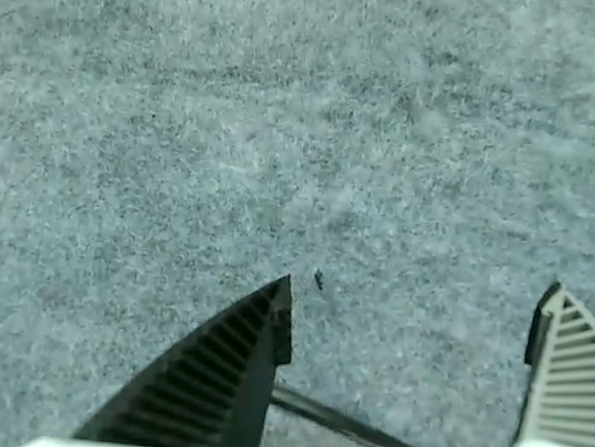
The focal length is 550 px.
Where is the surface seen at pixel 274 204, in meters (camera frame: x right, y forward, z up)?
(-0.007, 0.159, 0.006)

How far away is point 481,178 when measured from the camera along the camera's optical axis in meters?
0.152

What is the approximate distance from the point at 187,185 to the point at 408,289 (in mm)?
70

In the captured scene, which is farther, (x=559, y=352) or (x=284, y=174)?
(x=284, y=174)

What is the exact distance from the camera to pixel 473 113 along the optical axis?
0.509 feet

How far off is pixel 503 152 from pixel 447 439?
7.7cm

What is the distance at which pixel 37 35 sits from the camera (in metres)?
0.180

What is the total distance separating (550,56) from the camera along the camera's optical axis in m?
0.155

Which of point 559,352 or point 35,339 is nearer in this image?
point 559,352

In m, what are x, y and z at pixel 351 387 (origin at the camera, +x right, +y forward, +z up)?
(0.014, 0.148, -0.043)

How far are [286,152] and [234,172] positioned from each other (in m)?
0.016

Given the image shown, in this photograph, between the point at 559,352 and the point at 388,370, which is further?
the point at 388,370

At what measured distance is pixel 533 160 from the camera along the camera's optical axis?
15.1 centimetres

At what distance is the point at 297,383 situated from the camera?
15.0cm

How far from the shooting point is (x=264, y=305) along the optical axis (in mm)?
122

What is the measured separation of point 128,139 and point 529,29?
123 mm

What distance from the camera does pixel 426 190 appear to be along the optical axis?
15.3 centimetres

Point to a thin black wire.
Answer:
(379,445)
